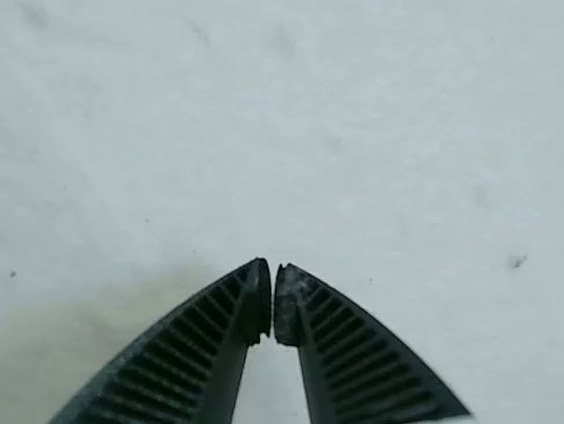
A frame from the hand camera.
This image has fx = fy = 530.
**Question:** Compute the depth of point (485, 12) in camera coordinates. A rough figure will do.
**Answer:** 17 cm

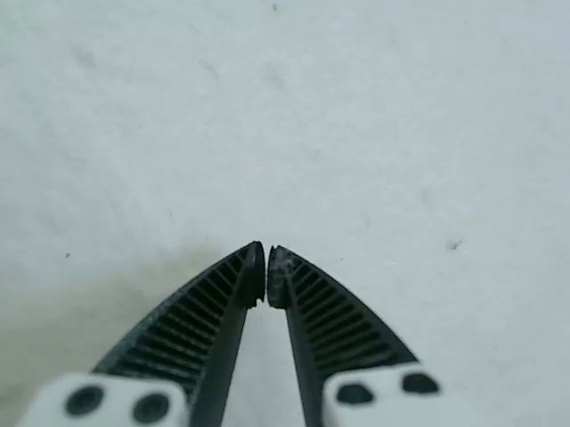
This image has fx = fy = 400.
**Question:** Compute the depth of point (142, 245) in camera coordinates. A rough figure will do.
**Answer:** 14 cm

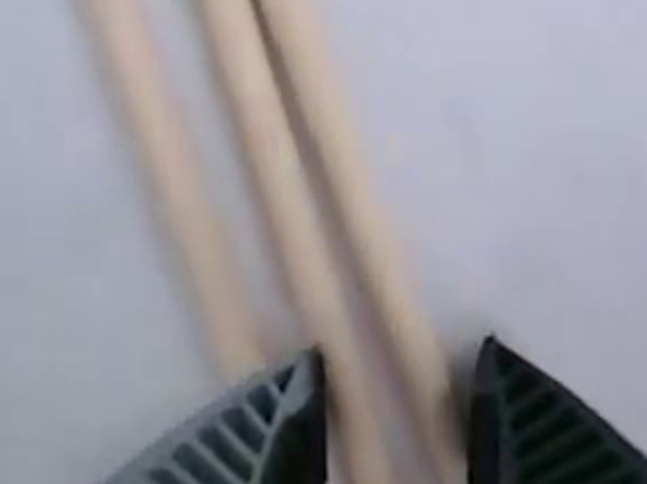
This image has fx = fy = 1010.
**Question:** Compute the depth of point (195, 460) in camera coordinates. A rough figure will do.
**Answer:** 11 cm

